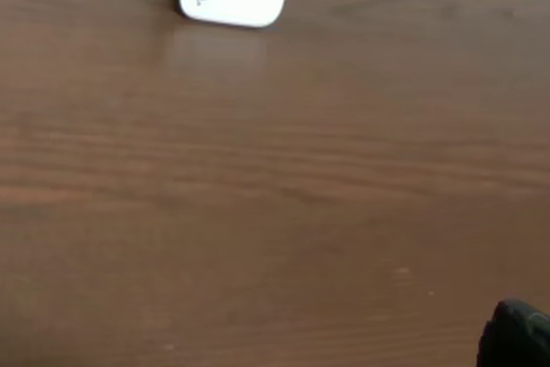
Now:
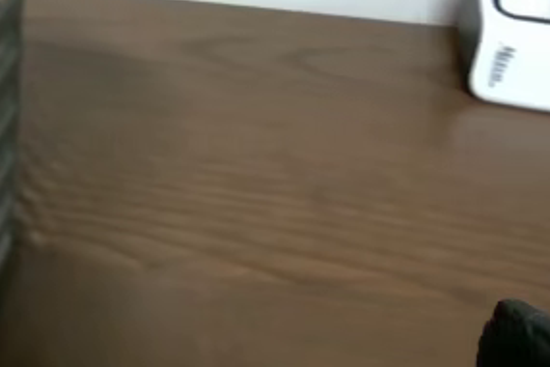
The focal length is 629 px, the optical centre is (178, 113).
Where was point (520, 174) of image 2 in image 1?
[220, 85]
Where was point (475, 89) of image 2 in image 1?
[185, 9]
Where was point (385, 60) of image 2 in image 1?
out of view
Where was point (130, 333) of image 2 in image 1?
out of view
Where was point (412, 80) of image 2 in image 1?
[128, 2]
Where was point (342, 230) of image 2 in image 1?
[51, 154]
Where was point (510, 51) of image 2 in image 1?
out of view
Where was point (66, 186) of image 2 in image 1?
out of view
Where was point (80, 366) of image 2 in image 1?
out of view
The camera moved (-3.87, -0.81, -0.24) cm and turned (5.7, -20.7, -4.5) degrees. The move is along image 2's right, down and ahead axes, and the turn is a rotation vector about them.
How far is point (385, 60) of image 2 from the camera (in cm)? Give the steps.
Same point in image 1: out of view, so can't triangulate
Depth: about 53.1 cm
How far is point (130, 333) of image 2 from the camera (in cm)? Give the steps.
Same point in image 1: out of view, so can't triangulate
Depth: about 28.6 cm
